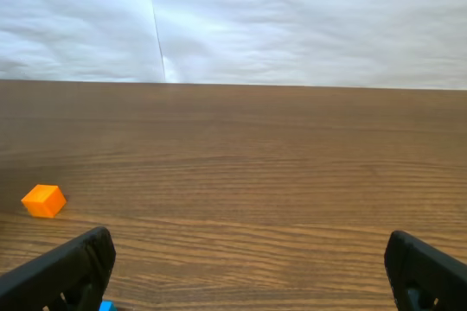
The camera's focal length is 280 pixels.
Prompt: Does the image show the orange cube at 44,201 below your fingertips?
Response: No.

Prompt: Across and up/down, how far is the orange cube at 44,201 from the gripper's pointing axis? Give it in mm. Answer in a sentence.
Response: Go 226 millimetres left and 113 millimetres down.

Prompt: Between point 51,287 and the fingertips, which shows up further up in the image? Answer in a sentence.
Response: The fingertips are further up in the image.

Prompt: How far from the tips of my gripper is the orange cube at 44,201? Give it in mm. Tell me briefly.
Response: Close to 305 millimetres.

